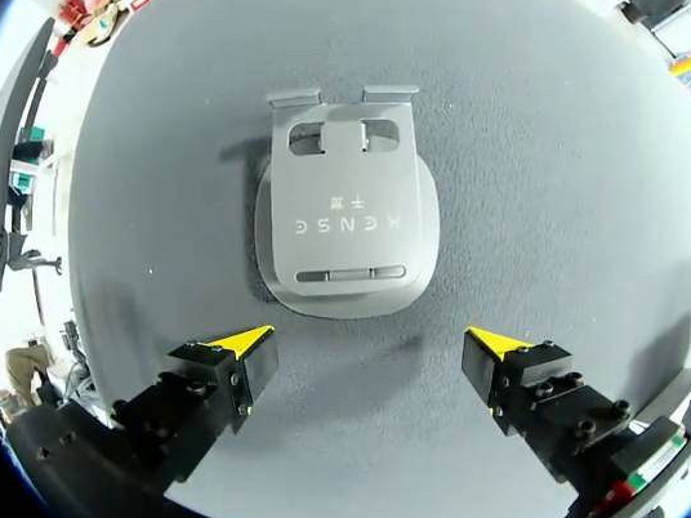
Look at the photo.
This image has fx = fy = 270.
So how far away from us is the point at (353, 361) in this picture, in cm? 13 centimeters.
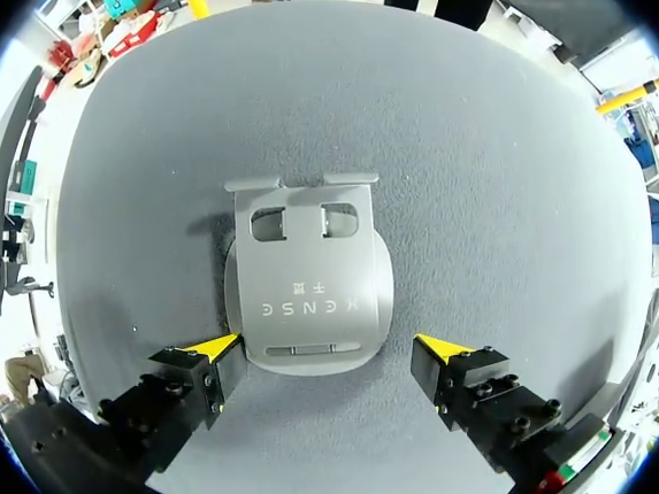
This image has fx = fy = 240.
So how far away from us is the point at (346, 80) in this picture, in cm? 12 centimeters.
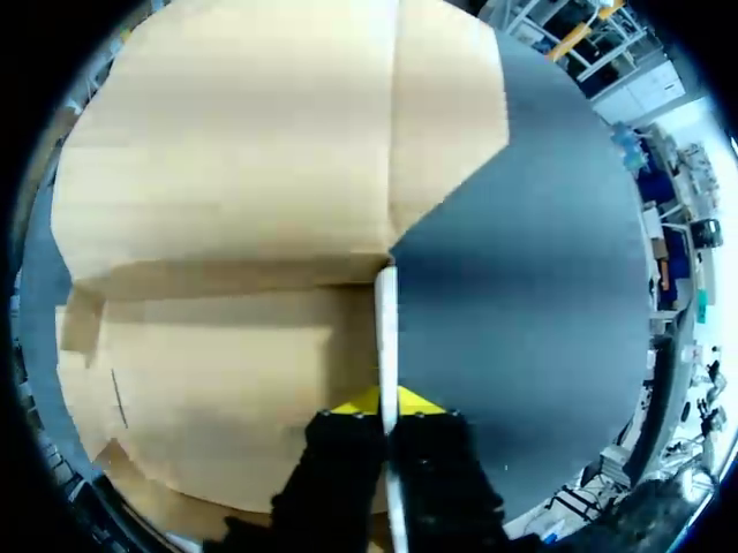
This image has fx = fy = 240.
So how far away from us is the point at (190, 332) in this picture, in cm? 9 centimeters.
